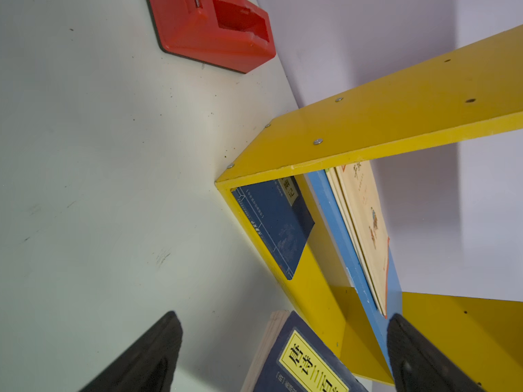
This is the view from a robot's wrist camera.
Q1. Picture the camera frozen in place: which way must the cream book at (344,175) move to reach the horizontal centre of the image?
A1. left

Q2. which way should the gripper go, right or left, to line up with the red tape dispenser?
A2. left

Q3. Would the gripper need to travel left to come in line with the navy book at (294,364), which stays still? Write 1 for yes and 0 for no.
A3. 0

